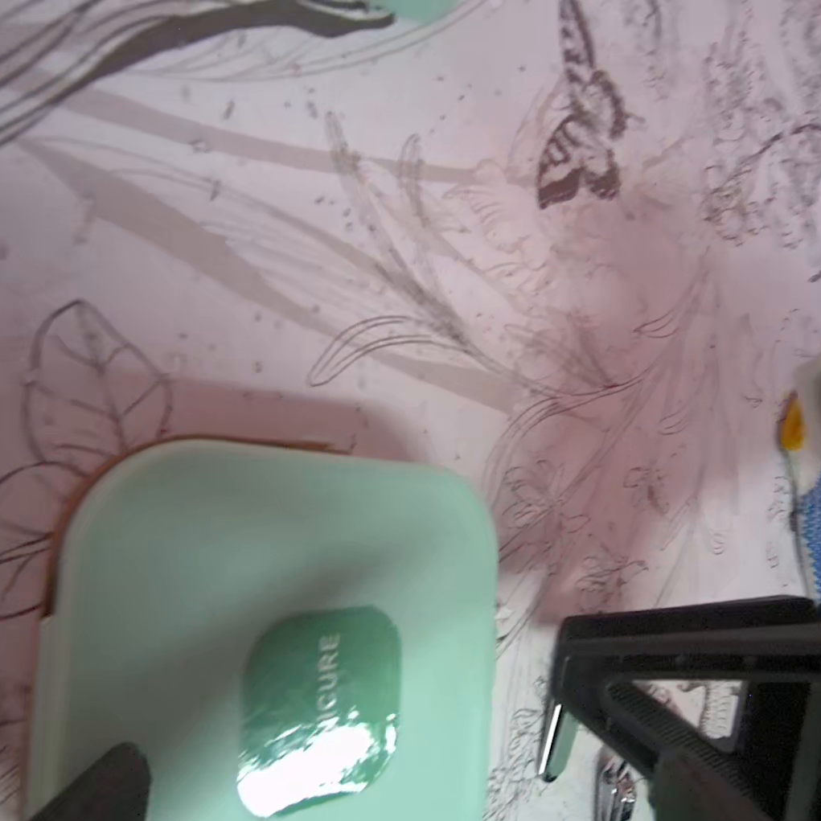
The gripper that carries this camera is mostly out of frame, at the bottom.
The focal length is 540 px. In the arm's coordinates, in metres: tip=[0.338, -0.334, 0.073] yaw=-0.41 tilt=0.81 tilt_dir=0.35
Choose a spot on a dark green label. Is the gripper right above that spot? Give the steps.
Dark green label: at (319, 710)
Spot straight below the gripper: (318, 723)
Offset right in the image ≈ 0.001 m
Offset up in the image ≈ 0.003 m
Image right, in the arm's axes = (cos(yaw), sin(yaw)) = (cos(-0.41), sin(-0.41)) = (0.917, -0.399)
Image up, in the arm's axes = (-sin(yaw), cos(yaw)) = (0.399, 0.917)
Move = offset right × image right + offset up × image up = 0.001 × (0.917, -0.399) + 0.003 × (0.399, 0.917) = (0.002, 0.002) m
Target = tip + move = (0.338, -0.334) + (0.002, 0.002) = (0.340, -0.332) m
Length of the move = √(0.002² + 0.002²) = 0.003 m
Lined up (within 0.02 m)? 0.003 < 0.02, so yes
